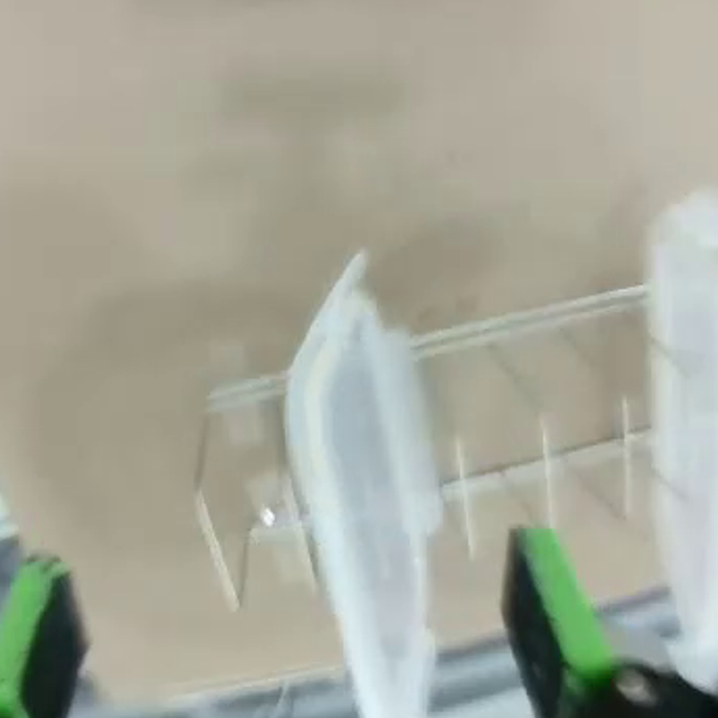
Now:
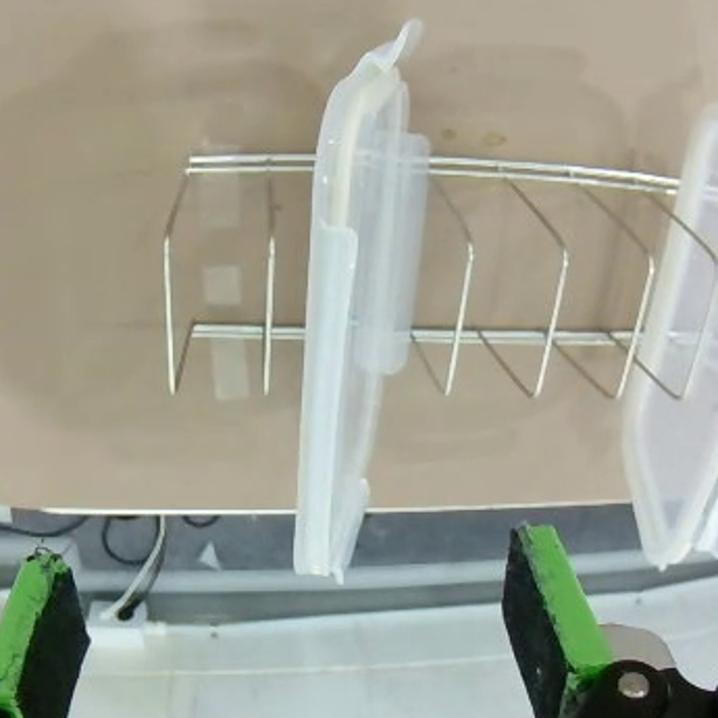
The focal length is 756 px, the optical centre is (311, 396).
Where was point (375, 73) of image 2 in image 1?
[323, 340]
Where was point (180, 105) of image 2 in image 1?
[186, 350]
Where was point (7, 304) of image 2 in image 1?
[86, 544]
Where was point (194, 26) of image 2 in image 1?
[179, 280]
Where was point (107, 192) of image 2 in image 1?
[145, 436]
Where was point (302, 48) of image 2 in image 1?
[277, 275]
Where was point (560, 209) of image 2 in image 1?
[545, 346]
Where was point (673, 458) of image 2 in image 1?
[688, 555]
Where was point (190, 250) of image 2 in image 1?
[230, 468]
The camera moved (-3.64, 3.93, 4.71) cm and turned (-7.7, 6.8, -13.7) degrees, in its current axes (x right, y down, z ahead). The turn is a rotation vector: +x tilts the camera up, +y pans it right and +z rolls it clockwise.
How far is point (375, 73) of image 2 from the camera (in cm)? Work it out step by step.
Same point in image 1: (323, 340)
Lens distortion: too large to triangulate
Depth ≈ 21.2 cm
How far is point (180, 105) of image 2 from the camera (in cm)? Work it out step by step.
Same point in image 1: (186, 350)
Lens distortion: too large to triangulate
Depth ≈ 32.9 cm
